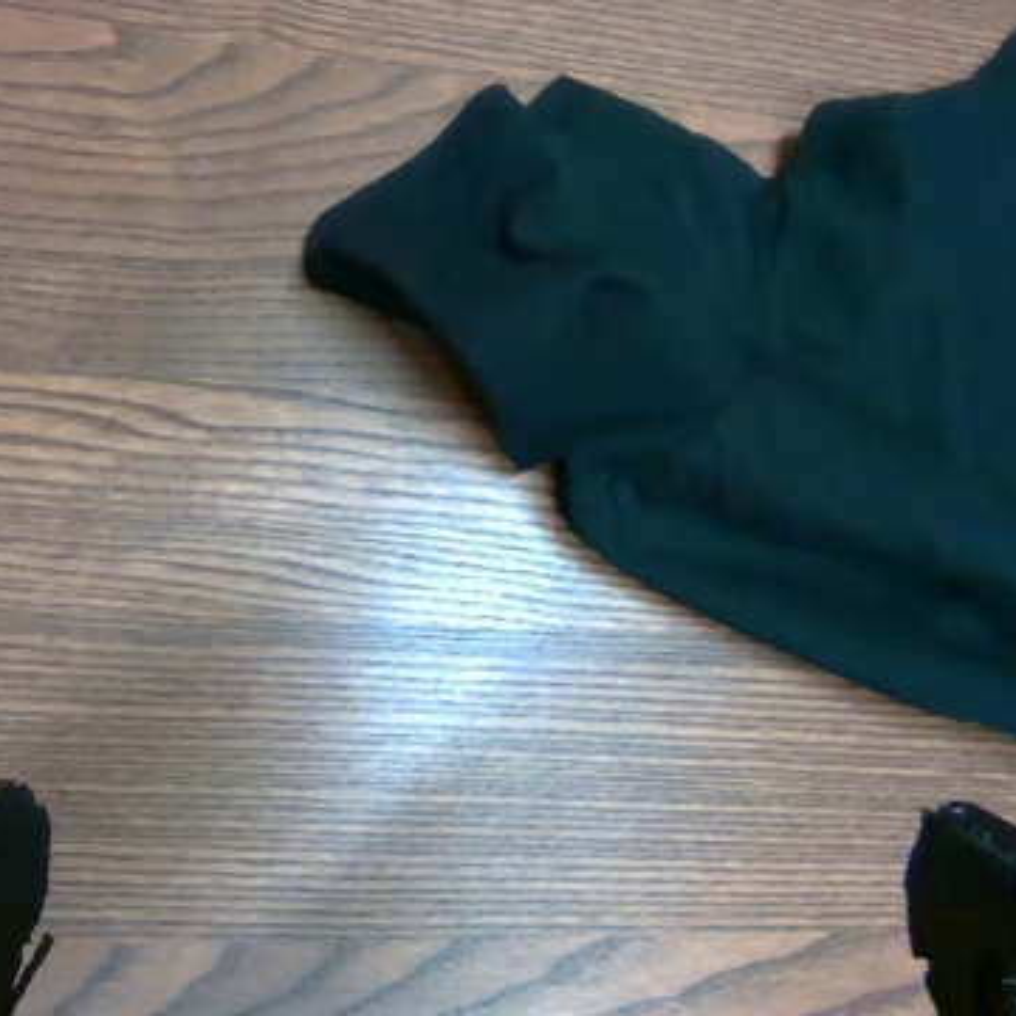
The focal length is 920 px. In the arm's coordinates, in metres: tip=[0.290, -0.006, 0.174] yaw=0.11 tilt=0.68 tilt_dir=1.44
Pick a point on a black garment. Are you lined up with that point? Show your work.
Black garment: pixel (944, 385)
Going straight down, the gripper lands at: (365, 747)
Gap right in the picture ≈ 0.203 m
Gap up in the picture ≈ 0.125 m
Picture right, in the arm's axes = (cos(yaw), sin(yaw)) = (cos(0.11), sin(0.11)) = (0.994, 0.110)
Picture up, in the arm's axes = (-sin(yaw), cos(yaw)) = (-0.110, 0.994)
Move = gap right * picture right + gap up * picture up = 0.203 * (0.994, 0.110) + 0.125 * (-0.110, 0.994) = (0.188, 0.147) m
New position = tip + move = (0.290, -0.006) + (0.188, 0.147) = (0.478, 0.141) m
Length of the move = sqrt(0.188^2 + 0.147^2) = 0.239 m
Lined up (within 0.02 m)? 0.239 >= 0.02, so no
